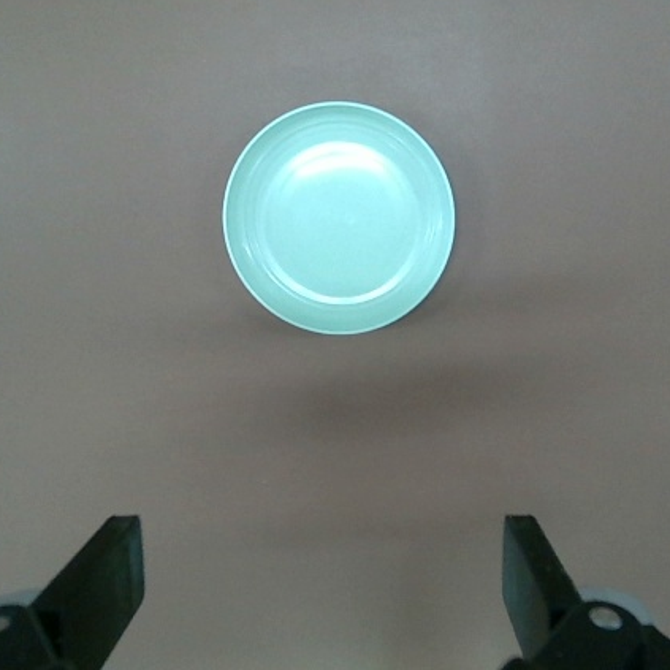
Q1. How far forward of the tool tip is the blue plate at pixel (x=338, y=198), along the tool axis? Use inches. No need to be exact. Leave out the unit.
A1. 15

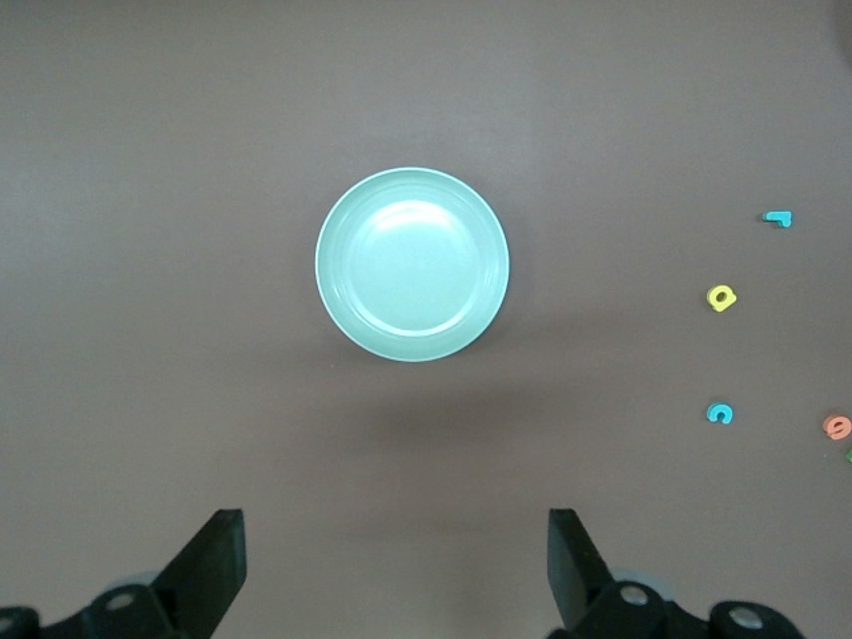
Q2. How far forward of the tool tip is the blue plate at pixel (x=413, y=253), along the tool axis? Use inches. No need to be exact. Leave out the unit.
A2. 15

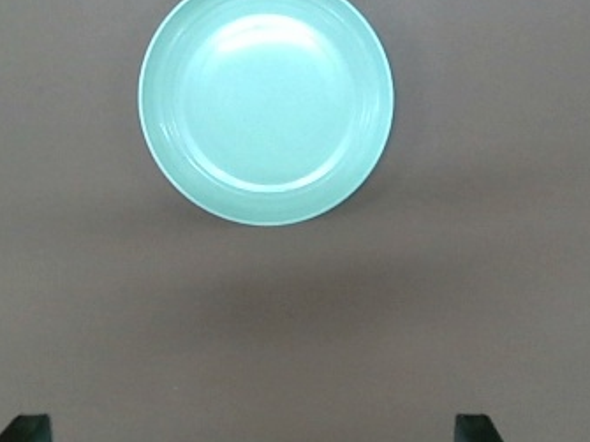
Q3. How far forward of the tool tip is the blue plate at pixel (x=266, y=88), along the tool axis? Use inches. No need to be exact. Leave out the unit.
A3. 15

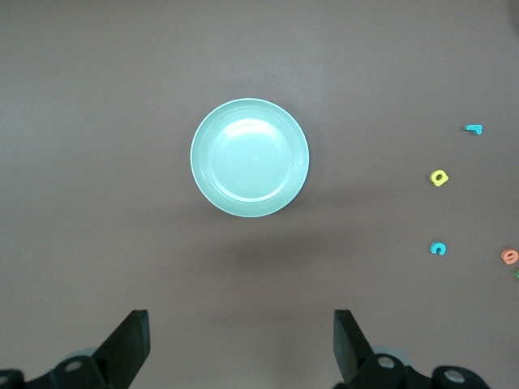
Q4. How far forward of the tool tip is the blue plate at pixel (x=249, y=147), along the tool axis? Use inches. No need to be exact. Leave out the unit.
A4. 15

